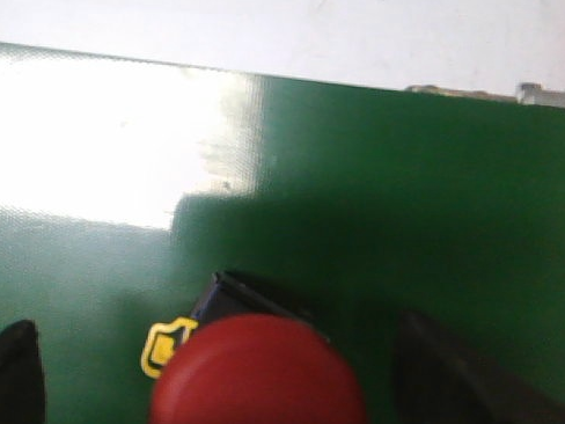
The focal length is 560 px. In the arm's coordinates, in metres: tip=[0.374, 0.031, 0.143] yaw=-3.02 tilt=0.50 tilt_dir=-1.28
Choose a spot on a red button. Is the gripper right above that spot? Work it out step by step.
Red button: at (257, 406)
Going straight down, the gripper lands at: (224, 359)
Offset right in the picture ≈ 0.007 m
Offset up in the picture ≈ -0.006 m
Picture right, in the arm's axes = (cos(yaw), sin(yaw)) = (cos(-3.02), sin(-3.02)) = (-0.993, -0.121)
Picture up, in the arm's axes = (-sin(yaw), cos(yaw)) = (0.121, -0.993)
Move = offset right × picture right + offset up × picture up = 0.007 × (-0.993, -0.121) + (-0.006) × (0.121, -0.993) = (-0.008, 0.005) m
New position = tip + move = (0.374, 0.031) + (-0.008, 0.005) = (0.366, 0.036) m
Distance to move = √((-0.008)² + 0.005²) = 0.009 m
Lined up (within 0.02 m)? 0.009 < 0.02, so yes
